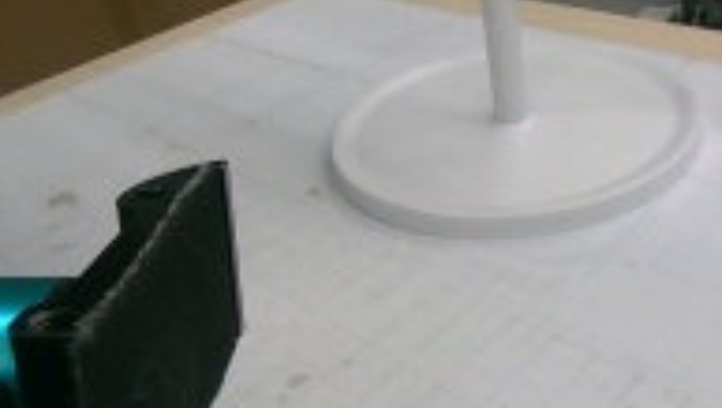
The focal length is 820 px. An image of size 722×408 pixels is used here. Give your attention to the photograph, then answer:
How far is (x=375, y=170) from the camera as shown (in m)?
0.437

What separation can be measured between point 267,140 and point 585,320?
0.852ft

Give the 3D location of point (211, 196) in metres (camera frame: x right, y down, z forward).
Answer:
(-0.017, -0.001, 0.097)

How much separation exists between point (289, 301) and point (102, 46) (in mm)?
1729

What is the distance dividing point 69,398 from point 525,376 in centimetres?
25.6

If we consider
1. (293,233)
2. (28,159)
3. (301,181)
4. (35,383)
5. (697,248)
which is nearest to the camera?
(35,383)

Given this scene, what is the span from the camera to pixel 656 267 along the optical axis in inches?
13.45

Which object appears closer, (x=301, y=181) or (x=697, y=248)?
(x=697, y=248)

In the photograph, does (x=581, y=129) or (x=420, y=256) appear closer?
(x=420, y=256)

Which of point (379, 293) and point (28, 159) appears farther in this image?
point (28, 159)

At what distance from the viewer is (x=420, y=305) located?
1.154 ft

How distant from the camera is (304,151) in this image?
1.626ft

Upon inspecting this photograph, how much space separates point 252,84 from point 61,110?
14.4cm

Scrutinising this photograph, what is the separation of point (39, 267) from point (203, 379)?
1.234 feet

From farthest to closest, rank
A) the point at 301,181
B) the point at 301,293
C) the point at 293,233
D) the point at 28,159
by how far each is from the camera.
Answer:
the point at 28,159, the point at 301,181, the point at 293,233, the point at 301,293

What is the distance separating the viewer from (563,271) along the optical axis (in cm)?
35.3

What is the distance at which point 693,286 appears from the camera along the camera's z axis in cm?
32.6

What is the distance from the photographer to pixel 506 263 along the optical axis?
36.3 centimetres

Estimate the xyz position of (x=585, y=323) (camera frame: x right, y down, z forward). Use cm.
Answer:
(9.1, 4.8, 32.1)

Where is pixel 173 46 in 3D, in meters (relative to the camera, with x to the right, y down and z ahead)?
(-0.157, -0.134, 0.705)

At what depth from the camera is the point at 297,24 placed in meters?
0.696

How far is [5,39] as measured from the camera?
1791 mm

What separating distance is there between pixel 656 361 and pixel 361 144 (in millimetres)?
222
